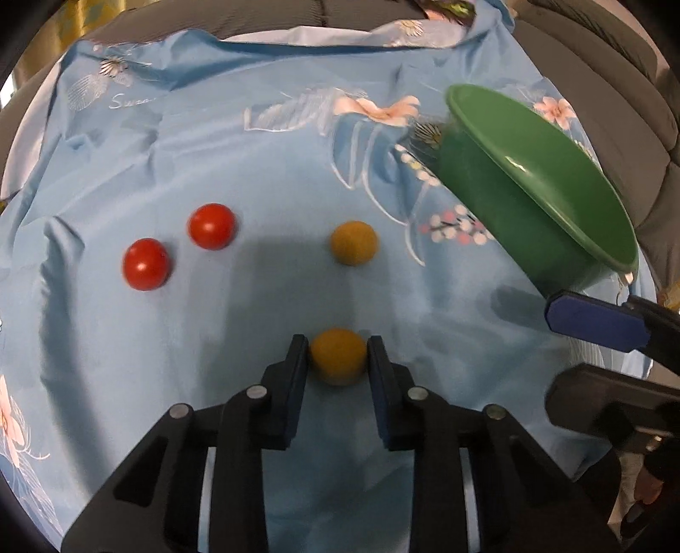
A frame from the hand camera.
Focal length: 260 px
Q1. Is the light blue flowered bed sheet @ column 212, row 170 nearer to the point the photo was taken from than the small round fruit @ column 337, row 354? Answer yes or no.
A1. no

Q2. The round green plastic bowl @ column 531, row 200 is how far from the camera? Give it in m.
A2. 0.102 metres.

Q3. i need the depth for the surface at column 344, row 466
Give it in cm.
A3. 10.0 centimetres, roughly.

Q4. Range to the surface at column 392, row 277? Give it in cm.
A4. Roughly 15.1 centimetres.

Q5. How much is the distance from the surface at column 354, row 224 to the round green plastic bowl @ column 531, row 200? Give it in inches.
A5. Estimated: 3.9 inches.

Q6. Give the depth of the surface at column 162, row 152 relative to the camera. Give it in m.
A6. It's about 0.153 metres away.

